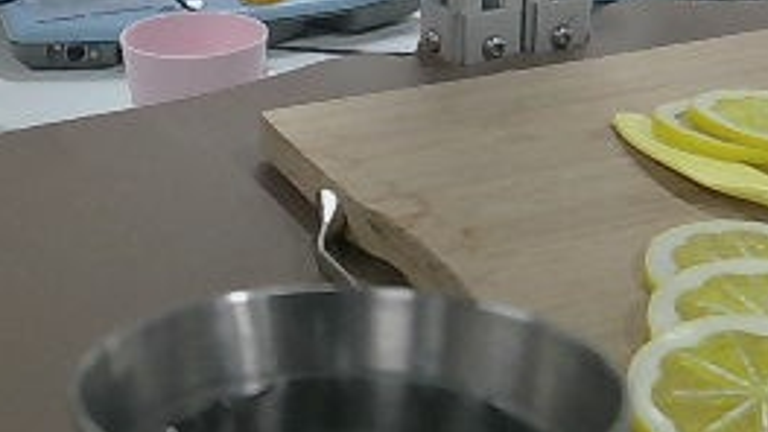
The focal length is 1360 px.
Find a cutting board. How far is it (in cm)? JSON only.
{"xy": [494, 188], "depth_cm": 41.9}
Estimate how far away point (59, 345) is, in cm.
37.5
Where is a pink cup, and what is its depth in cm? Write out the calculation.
Location: (188, 51)
Edges: (127, 65), (267, 37)
Span in the image = sqrt((267 - 127)^2 + (65 - 37)^2) = 143 px
Actual span ≈ 7.7 cm
Distance from the camera = focal length * actual span / span in the image = 1360 * 7.7 / 143 = 73.2 cm
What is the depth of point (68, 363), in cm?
36.5
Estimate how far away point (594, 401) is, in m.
0.16
